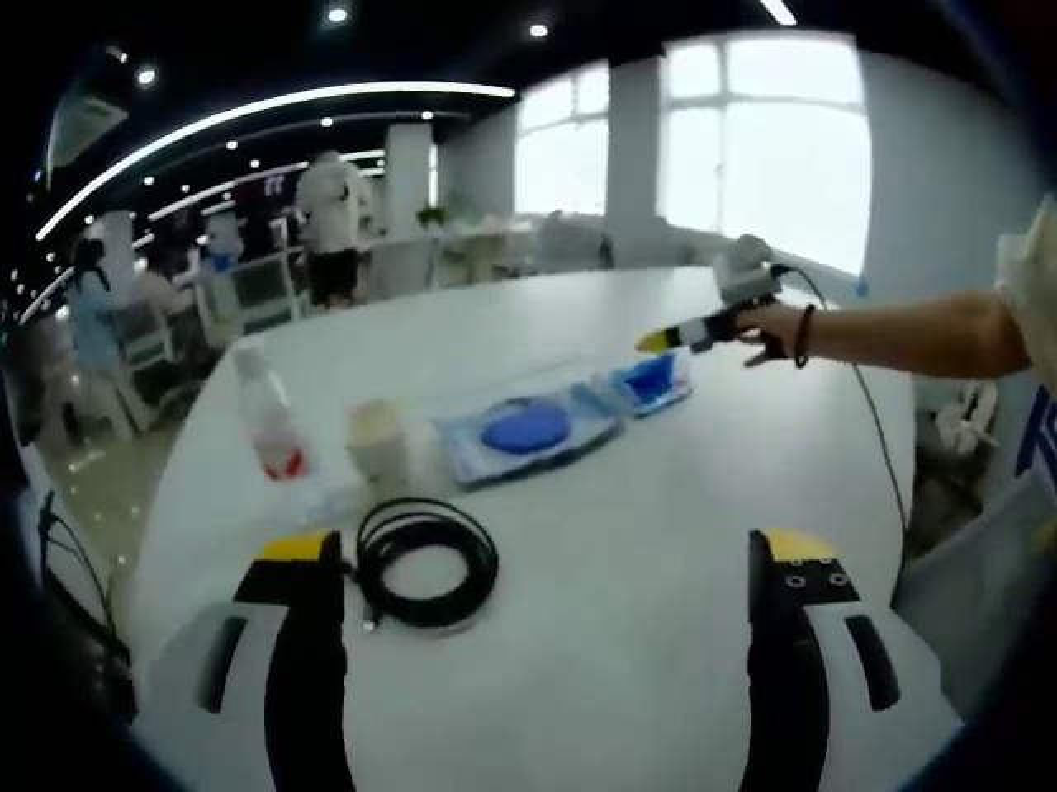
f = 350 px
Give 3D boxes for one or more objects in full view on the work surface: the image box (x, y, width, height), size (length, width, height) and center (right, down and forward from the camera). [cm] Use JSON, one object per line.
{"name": "coiled black cable", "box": [347, 498, 152, 131], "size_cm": [12.4, 11.8, 1.9], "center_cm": [-8.4, 12.5, 24.9]}

